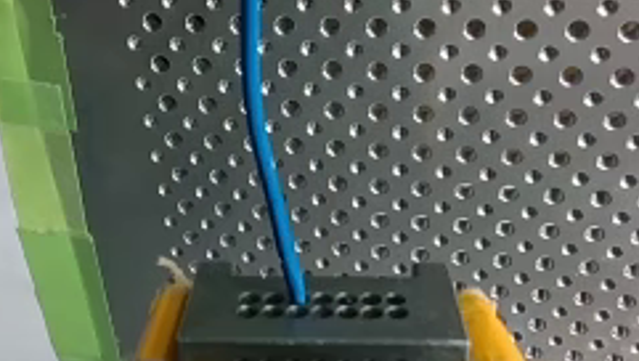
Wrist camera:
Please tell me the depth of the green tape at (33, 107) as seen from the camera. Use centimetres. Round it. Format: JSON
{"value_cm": 39}
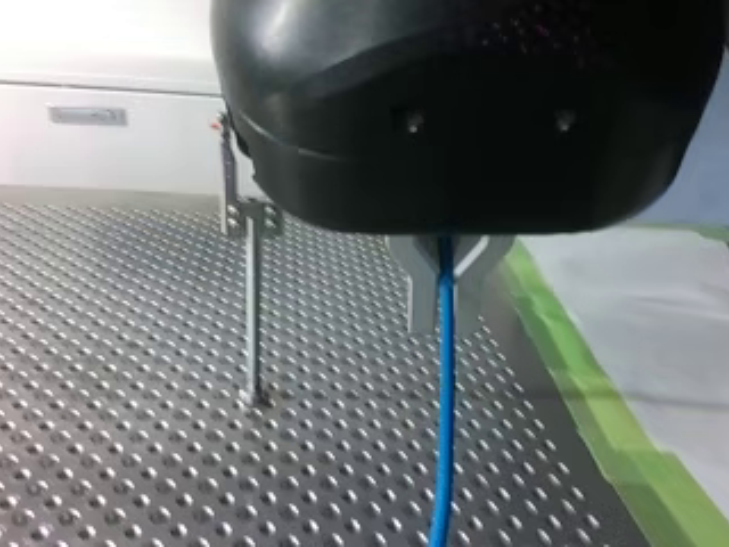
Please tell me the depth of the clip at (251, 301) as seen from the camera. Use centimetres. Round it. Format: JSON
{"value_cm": 39}
